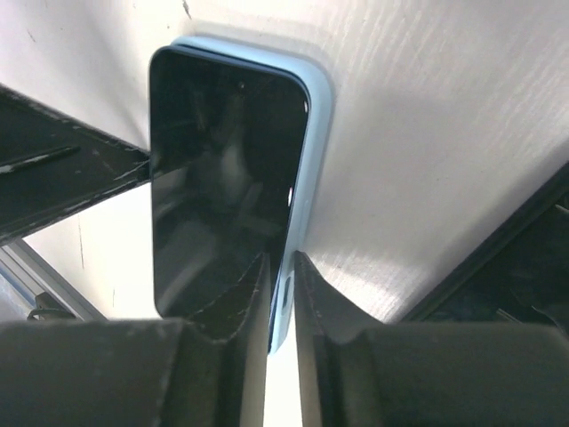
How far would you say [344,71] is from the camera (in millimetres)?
115

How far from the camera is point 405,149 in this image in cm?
11.4

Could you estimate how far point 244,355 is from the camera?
0.183 ft

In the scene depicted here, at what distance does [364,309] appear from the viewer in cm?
14.9

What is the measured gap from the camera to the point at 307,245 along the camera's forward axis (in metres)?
0.153

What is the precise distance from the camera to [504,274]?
0.104 metres

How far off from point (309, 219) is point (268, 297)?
41mm

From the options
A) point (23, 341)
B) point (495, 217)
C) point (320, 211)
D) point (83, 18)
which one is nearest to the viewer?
point (23, 341)

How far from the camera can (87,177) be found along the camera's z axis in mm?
142

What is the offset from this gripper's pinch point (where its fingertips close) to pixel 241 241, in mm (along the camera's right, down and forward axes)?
(-18, -7, 1)

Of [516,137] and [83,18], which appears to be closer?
[516,137]

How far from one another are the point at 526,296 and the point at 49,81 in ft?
0.871

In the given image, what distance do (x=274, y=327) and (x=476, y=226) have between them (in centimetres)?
9.4

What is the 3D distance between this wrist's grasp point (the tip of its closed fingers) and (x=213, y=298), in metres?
0.050

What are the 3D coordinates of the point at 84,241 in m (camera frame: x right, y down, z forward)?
(-0.160, 0.019, 0.273)

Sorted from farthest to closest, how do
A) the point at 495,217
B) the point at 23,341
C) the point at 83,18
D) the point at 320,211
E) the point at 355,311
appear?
the point at 83,18 → the point at 320,211 → the point at 495,217 → the point at 355,311 → the point at 23,341

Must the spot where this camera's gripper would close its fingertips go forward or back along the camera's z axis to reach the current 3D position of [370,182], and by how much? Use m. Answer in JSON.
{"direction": "back", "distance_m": 0.024}

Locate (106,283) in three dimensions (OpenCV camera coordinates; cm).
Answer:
(-14.6, 5.3, 28.2)

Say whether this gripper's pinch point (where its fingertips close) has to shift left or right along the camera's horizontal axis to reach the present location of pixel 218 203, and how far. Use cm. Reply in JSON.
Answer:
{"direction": "left", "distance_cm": 2.7}

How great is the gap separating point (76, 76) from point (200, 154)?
0.367ft

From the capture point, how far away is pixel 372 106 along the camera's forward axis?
11.4 cm

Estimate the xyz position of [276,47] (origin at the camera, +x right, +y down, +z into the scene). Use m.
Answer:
(-0.003, -0.061, 0.124)

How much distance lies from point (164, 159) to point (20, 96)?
0.055 meters

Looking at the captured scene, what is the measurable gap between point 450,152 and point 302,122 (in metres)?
0.048

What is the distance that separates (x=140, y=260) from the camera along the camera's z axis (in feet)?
0.776

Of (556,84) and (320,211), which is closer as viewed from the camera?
(556,84)
